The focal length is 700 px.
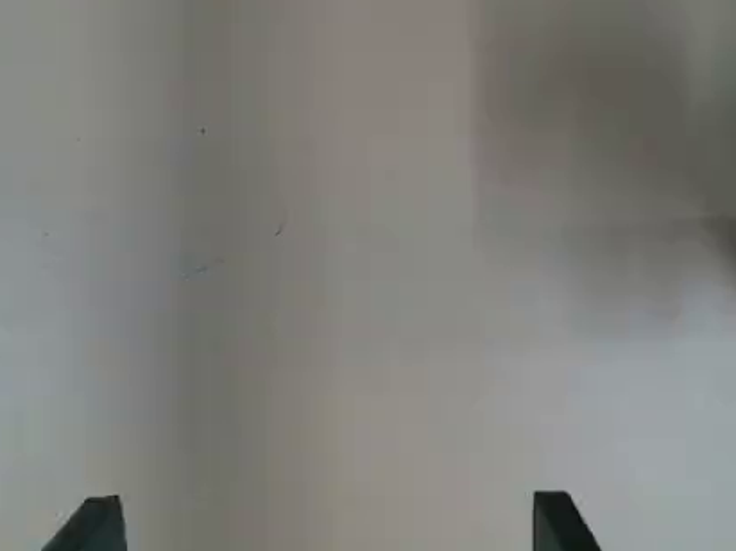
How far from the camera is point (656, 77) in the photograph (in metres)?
0.54

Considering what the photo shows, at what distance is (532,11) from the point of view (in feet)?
1.75

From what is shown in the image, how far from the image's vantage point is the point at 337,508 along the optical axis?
59.0 cm

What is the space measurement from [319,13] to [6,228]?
1.000 feet

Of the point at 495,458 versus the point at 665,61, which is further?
the point at 495,458

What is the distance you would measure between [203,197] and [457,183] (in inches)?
8.02

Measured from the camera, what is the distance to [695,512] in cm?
58.9

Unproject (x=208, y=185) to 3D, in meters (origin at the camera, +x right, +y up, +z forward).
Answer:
(-0.127, 0.073, 0.553)

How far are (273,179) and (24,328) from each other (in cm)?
23.9

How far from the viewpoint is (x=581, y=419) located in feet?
1.90

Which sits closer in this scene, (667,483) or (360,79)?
(360,79)

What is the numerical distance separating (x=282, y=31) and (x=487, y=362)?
0.31 m

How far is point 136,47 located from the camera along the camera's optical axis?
0.54 meters

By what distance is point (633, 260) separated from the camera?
1.836 ft

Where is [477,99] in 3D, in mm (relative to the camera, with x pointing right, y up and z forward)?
(86, 139, 543)

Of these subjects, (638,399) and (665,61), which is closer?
(665,61)

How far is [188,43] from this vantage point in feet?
1.76

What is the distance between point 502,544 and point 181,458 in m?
0.28

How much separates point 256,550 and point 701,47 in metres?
0.55

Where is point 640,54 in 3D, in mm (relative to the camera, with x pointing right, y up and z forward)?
(214, 174, 537)

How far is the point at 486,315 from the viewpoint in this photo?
1.859 ft
